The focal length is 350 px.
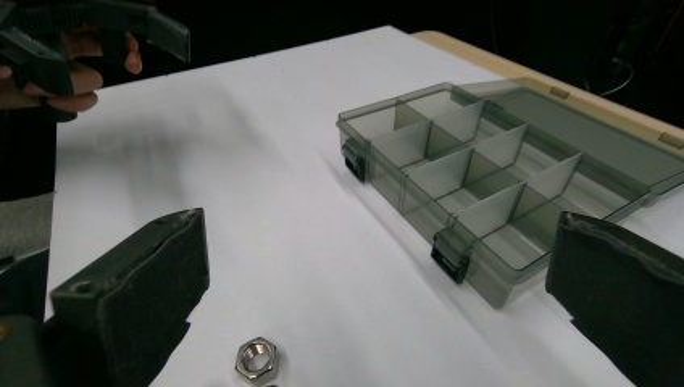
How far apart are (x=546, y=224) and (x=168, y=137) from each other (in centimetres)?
35.9

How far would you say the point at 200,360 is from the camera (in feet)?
0.64

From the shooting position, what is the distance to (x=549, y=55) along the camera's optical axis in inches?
54.48

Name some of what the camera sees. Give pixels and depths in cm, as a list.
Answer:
- box [404,189]: 25.0 cm

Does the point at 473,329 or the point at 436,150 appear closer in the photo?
the point at 473,329

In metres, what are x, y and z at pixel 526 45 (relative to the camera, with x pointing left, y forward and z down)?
(-0.739, 1.391, -0.589)

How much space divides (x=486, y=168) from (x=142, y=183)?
0.29m

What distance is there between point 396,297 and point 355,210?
82mm

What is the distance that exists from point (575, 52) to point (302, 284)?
1.58 metres

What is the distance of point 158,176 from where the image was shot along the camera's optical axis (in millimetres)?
323

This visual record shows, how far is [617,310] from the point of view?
6.7 cm

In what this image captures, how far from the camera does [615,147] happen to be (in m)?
0.32

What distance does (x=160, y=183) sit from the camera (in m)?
0.32

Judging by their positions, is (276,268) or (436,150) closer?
(276,268)

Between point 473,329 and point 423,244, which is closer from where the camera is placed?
point 473,329

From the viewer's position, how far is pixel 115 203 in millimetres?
298

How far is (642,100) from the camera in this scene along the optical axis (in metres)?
1.37

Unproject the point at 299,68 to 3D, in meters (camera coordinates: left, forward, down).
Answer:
(0.059, 0.492, -0.175)
